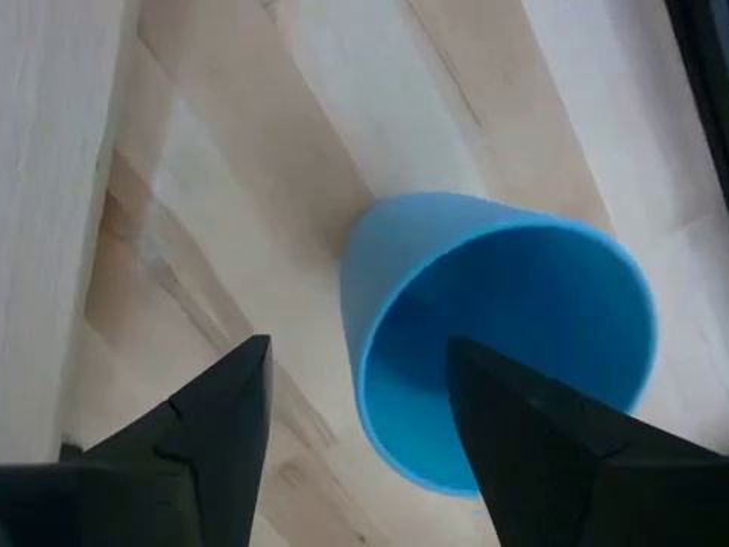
1. If you kept only the pixel columns with index below width / 2, would the light-blue cup @ column 489, row 272 still be visible? Format: JSON
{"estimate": "no"}
2. If I pad the canvas so the light-blue cup @ column 489, row 272 ends up centred, which side needs no padding, left or right? Format: JSON
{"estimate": "left"}
